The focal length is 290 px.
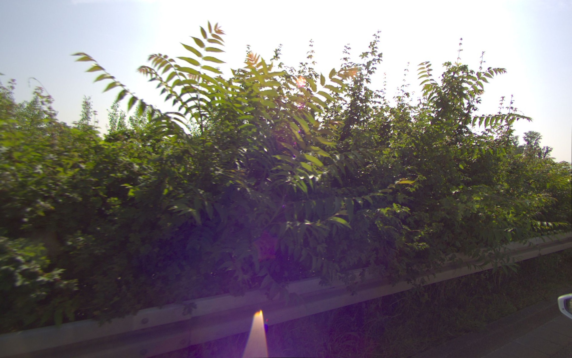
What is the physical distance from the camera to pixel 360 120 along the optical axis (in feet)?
8.62

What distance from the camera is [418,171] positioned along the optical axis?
2.68 metres

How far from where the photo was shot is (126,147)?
80.3 inches

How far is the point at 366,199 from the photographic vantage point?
2191 mm

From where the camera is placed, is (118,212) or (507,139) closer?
(118,212)

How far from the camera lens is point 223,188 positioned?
2.00m

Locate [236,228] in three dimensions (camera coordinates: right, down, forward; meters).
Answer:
(-0.32, 0.28, 1.80)

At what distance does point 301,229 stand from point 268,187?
36 centimetres

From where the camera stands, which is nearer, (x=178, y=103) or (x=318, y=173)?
(x=318, y=173)

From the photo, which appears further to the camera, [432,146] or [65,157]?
[432,146]

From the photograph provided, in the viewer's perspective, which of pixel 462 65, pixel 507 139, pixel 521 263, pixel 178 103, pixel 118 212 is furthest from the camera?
pixel 521 263

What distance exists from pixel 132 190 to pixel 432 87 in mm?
2807

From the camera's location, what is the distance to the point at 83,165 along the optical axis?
5.58 ft

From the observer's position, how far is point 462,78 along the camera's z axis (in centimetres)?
272

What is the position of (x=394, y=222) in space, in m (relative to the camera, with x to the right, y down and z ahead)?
(0.73, 0.27, 1.99)

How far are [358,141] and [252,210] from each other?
106cm

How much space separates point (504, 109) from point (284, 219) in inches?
133

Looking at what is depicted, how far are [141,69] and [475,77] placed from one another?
9.33 ft

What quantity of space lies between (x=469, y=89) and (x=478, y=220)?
49.3 inches

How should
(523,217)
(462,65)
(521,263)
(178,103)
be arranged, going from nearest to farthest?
(178,103)
(462,65)
(523,217)
(521,263)

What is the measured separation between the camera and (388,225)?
7.21 ft

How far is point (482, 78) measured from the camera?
275 centimetres

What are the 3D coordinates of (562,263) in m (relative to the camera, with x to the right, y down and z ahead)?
(4.72, 1.36, 5.05)
